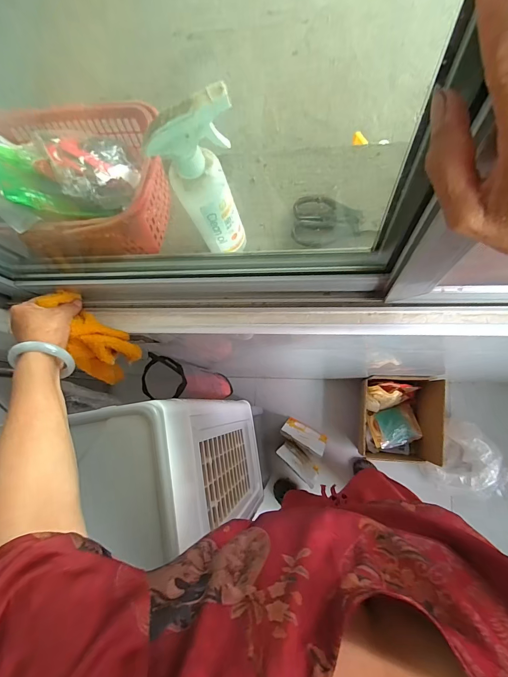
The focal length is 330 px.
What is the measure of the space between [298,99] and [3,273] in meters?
1.91

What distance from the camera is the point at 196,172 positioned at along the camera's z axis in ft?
1.21

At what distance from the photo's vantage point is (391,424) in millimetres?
1227

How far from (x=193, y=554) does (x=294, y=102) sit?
2.15 metres

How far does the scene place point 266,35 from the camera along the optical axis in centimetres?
189.3

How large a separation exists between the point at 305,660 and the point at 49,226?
50.8 centimetres

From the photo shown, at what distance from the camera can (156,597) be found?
249mm

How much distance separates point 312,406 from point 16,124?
1223 millimetres

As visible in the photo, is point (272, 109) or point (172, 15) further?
point (172, 15)

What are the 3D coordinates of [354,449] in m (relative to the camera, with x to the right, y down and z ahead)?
(0.424, 0.479, 1.307)

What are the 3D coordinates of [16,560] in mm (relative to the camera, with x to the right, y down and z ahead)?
(-183, 174, 245)

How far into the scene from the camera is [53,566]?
0.25m

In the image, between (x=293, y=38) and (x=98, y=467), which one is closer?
(x=98, y=467)

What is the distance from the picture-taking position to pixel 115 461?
461 mm

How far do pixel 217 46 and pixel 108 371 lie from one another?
2190 mm

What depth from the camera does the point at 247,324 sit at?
0.48 metres

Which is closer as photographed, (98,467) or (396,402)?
(98,467)

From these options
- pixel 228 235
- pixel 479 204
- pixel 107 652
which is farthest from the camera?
pixel 228 235

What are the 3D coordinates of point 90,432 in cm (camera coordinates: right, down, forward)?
(-23.8, 14.4, 48.0)

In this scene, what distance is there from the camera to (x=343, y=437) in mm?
1349

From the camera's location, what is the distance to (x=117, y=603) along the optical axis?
0.757 ft

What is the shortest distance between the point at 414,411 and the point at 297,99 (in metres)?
1.72

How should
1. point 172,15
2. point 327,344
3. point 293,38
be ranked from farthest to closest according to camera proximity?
point 172,15
point 293,38
point 327,344
